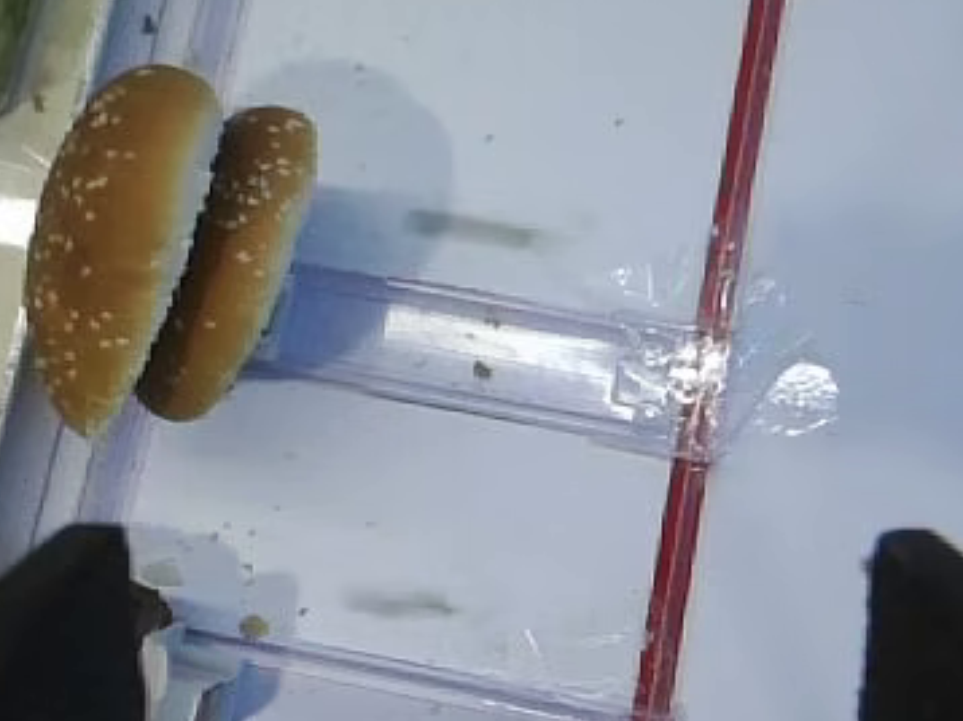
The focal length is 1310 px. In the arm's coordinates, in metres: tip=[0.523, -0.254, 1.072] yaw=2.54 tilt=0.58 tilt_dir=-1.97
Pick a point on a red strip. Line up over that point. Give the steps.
Red strip: pixel (671, 587)
Where the gripper would land: (611, 553)
Offset right in the image ≈ 0.016 m
Offset up in the image ≈ -0.009 m
Image right, in the arm's axes = (cos(yaw), sin(yaw)) = (cos(2.54), sin(2.54)) = (-0.824, 0.566)
Image up, in the arm's axes = (-sin(yaw), cos(yaw)) = (-0.566, -0.824)
Move = offset right · image right + offset up · image up = 0.016 · (-0.824, 0.566) + (-0.009) · (-0.566, -0.824) = (-0.008, 0.016) m
Target = tip + move = (0.523, -0.254) + (-0.008, 0.016) = (0.515, -0.238) m
Length of the move = √((-0.008)² + 0.016²) = 0.018 m
Already lined up (within 0.02 m)? 0.018 < 0.02, so yes
